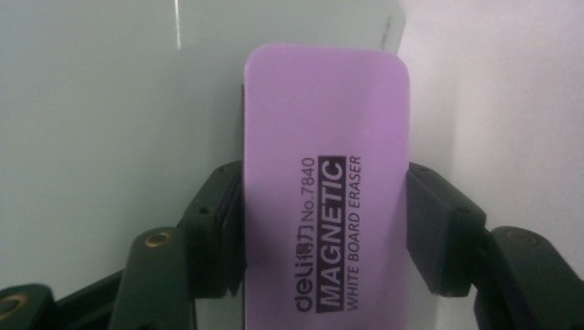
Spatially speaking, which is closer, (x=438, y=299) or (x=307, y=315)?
(x=307, y=315)

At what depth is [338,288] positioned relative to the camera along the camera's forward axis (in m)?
0.08

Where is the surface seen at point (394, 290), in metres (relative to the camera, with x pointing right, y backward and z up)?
(0.028, -0.082, -0.035)

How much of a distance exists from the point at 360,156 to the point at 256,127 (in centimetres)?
2.9

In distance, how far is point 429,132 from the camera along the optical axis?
15.5 cm

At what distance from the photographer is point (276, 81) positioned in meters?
0.08

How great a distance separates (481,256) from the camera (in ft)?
0.21

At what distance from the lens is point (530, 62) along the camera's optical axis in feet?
0.48

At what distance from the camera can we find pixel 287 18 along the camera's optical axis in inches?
4.81

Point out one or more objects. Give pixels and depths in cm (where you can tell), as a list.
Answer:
- eraser (324, 186): 8.0 cm
- whiteboard (103, 103)

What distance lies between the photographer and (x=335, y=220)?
0.263ft

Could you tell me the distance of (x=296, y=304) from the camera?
0.259 ft

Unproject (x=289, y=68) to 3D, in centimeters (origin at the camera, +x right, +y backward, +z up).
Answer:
(-0.1, -8.0, 2.6)

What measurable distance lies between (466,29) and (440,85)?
3.8 cm

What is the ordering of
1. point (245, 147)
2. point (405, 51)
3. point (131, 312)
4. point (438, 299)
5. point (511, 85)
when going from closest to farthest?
point (131, 312) < point (245, 147) < point (438, 299) < point (511, 85) < point (405, 51)

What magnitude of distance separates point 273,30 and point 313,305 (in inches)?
4.06

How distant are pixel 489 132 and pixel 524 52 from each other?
0.155ft

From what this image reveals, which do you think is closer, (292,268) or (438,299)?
(292,268)
